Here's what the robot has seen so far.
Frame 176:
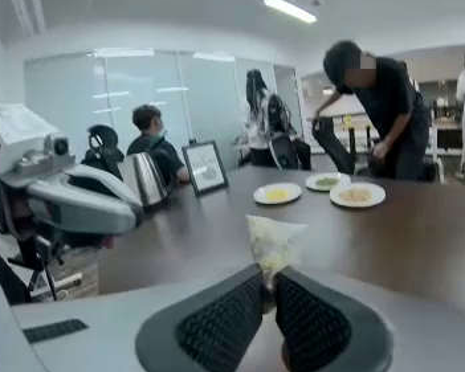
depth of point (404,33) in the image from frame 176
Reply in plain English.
Maybe 2.37 m.
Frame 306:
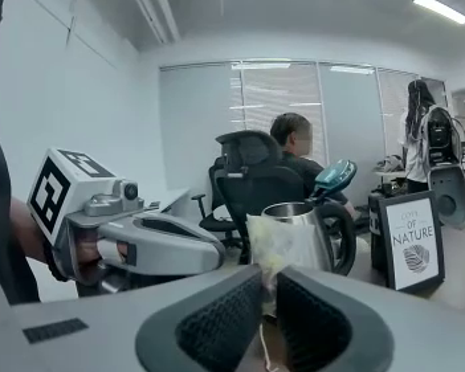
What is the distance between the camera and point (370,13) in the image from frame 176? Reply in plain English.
Its depth is about 2.65 m.
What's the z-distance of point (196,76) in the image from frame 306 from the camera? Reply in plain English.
That's 2.54 m.
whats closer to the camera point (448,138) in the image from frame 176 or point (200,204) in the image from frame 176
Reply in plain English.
It's point (200,204) in the image from frame 176.
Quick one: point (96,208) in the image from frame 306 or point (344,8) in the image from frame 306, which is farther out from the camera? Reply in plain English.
It would be point (344,8) in the image from frame 306.
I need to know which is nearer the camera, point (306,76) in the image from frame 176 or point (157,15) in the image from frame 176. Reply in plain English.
Point (157,15) in the image from frame 176 is closer.
